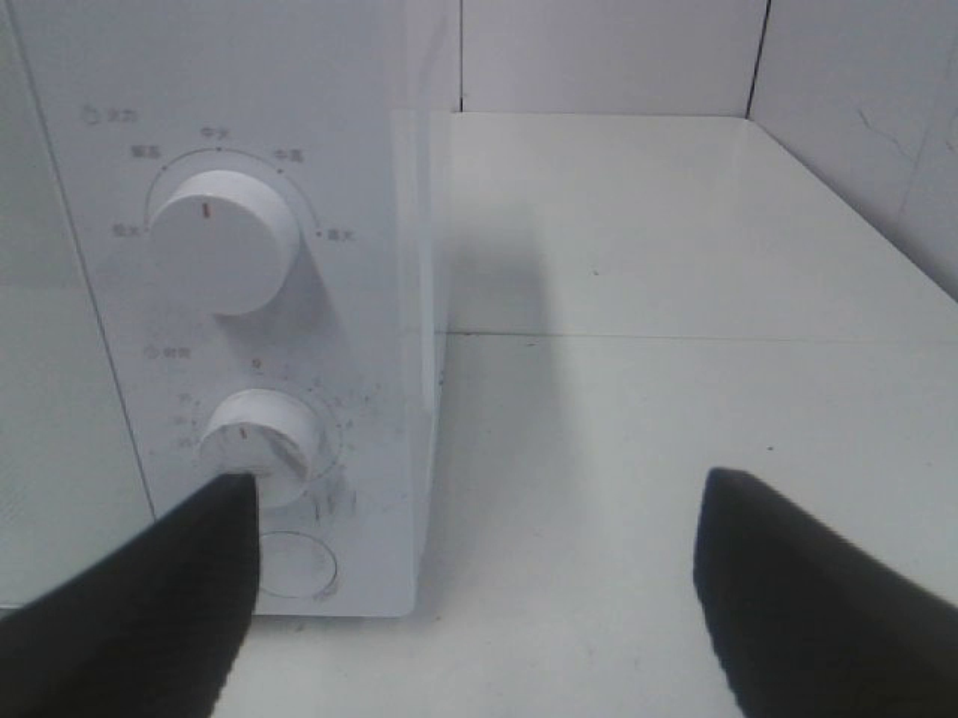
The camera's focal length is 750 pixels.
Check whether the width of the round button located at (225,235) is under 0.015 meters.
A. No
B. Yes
A. No
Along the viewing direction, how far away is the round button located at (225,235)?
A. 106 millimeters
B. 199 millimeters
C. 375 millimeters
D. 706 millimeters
B. 199 millimeters
